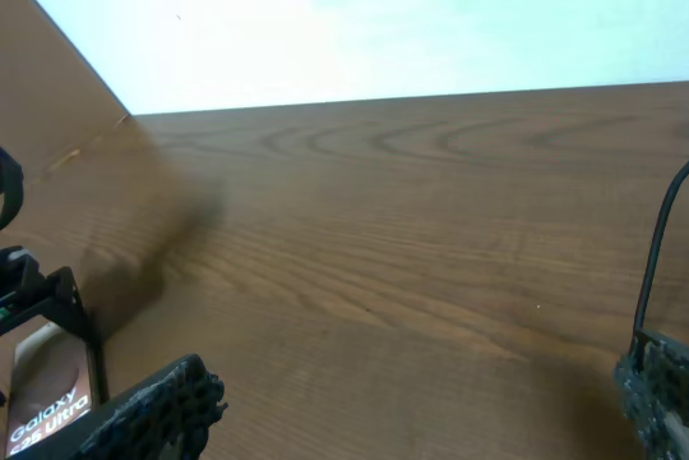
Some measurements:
In gripper coordinates, how is the phone at (54, 381) offset from the fingertips? 30.7cm to the left, 20.0cm down and 19.7cm forward
